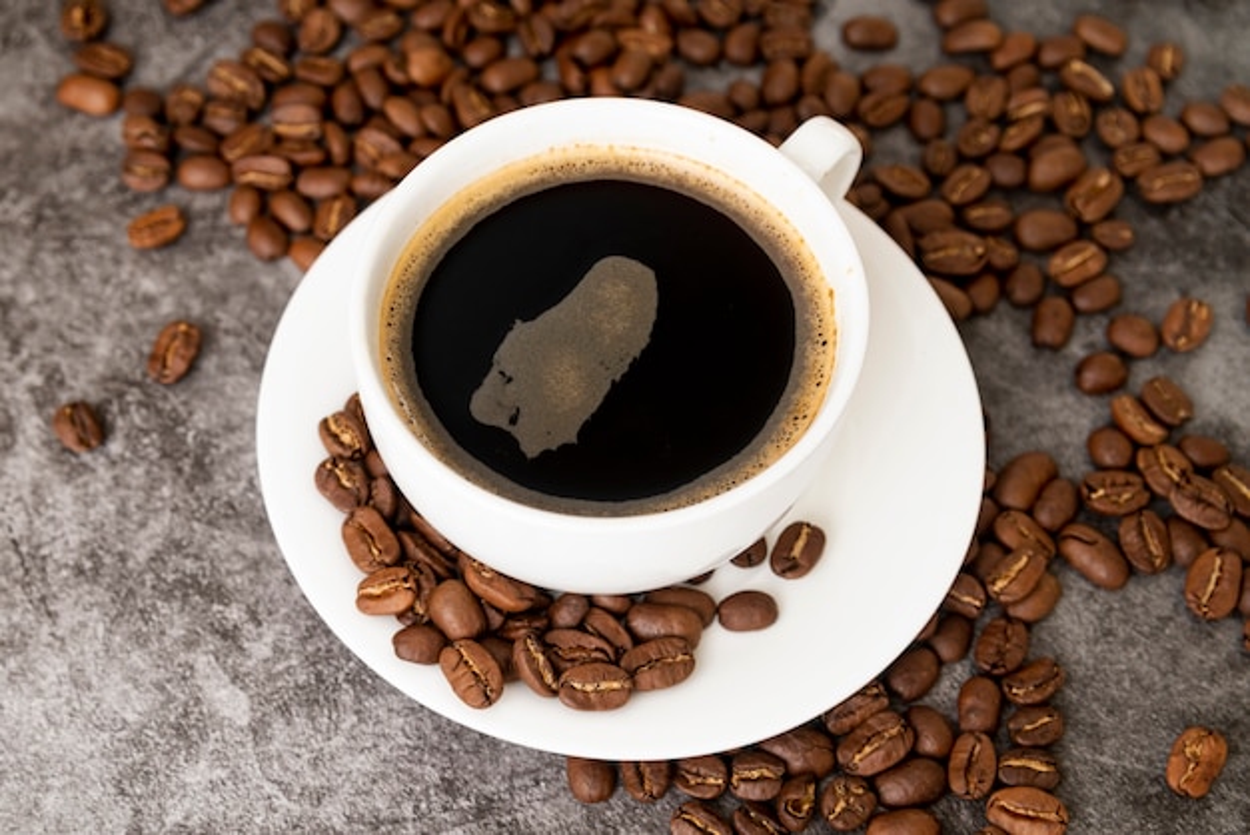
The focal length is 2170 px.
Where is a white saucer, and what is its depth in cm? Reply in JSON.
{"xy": [735, 674], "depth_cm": 40.5}
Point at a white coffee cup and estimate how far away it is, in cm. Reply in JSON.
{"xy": [639, 534], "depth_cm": 37.1}
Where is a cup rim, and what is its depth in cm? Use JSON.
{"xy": [602, 130], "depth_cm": 41.3}
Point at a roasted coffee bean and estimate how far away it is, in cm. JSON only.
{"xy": [875, 744], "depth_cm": 43.4}
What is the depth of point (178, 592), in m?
0.456
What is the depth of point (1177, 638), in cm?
45.6
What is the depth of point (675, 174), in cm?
42.1
